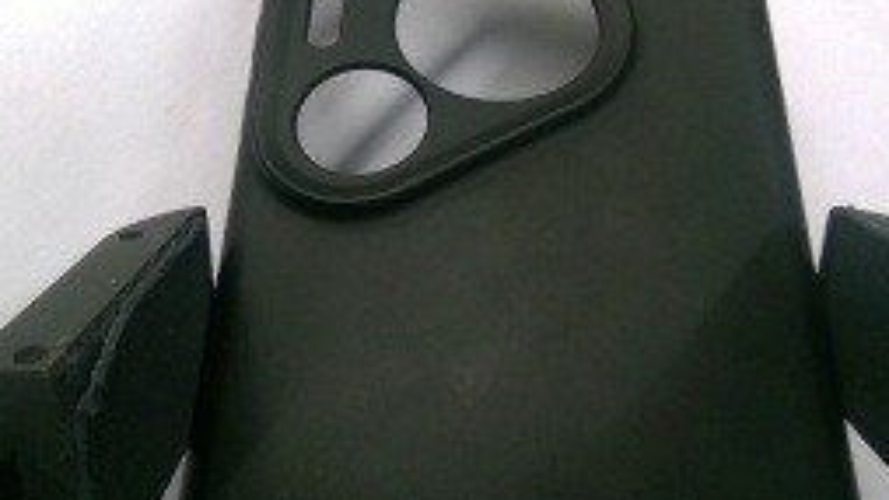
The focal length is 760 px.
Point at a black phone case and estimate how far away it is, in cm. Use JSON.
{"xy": [523, 466], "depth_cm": 8.2}
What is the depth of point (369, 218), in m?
0.093
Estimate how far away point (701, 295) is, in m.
0.089
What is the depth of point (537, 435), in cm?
8.4
